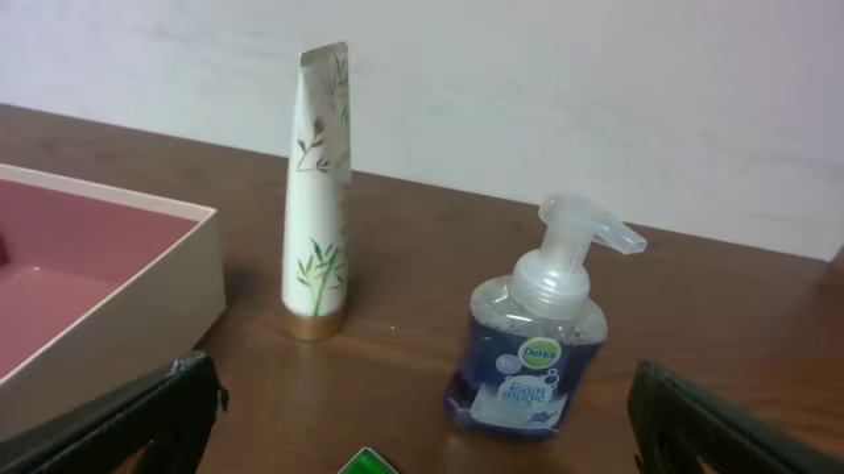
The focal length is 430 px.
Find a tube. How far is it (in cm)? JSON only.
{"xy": [318, 198], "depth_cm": 26.6}
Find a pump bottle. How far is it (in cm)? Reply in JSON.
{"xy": [534, 356], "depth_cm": 23.9}
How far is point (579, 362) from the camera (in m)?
0.242
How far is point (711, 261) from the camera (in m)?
0.551
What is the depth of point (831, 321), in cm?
46.9
